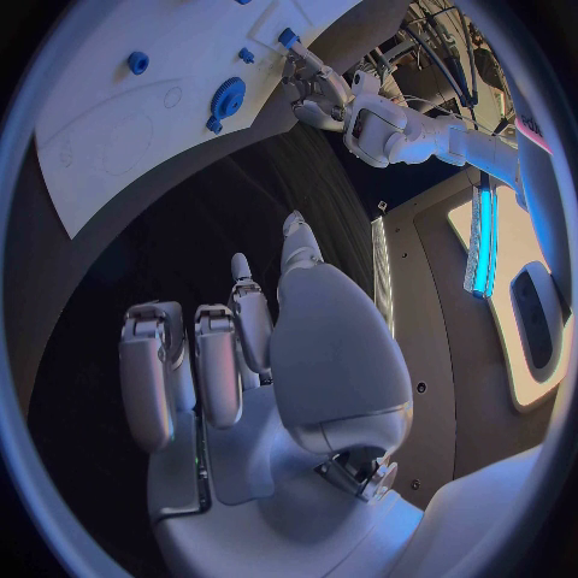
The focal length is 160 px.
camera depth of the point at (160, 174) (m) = 0.2
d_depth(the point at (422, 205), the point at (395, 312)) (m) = 0.4
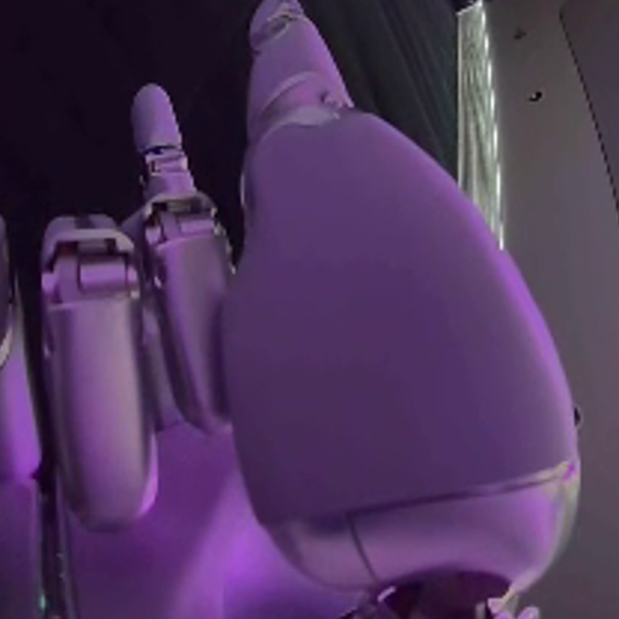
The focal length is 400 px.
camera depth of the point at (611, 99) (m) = 1.5
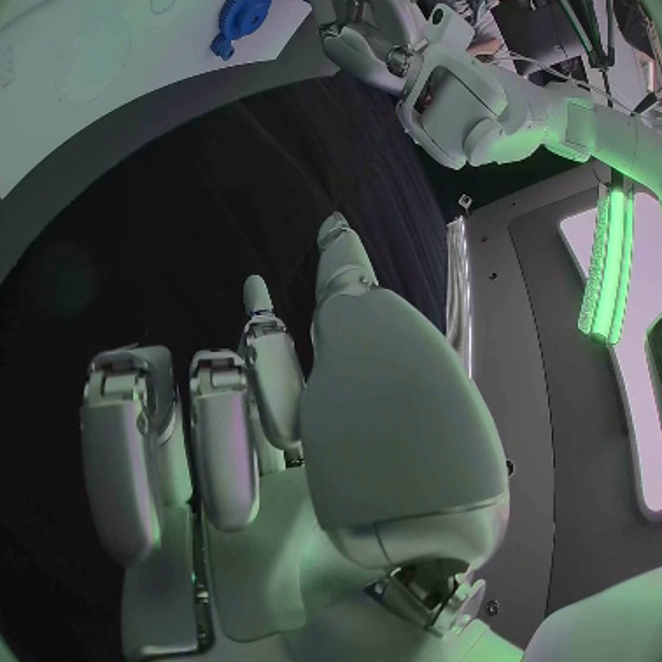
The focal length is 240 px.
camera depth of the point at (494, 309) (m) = 1.7
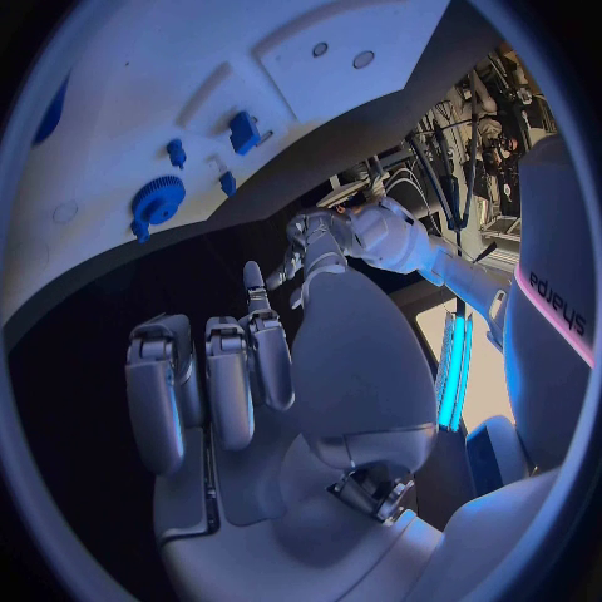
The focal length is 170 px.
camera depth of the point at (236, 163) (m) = 0.2
